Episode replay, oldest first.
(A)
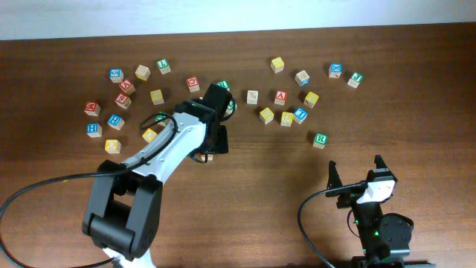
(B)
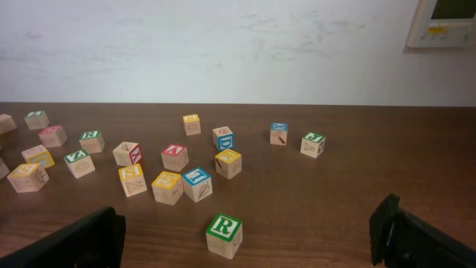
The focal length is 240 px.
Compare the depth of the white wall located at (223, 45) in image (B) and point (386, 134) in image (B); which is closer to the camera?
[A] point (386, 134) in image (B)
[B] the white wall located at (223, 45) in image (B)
A
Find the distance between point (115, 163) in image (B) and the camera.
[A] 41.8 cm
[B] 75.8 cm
A
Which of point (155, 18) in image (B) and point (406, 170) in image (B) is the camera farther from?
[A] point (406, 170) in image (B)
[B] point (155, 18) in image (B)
B
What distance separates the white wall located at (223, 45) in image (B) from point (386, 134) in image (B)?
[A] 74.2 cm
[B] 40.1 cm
B
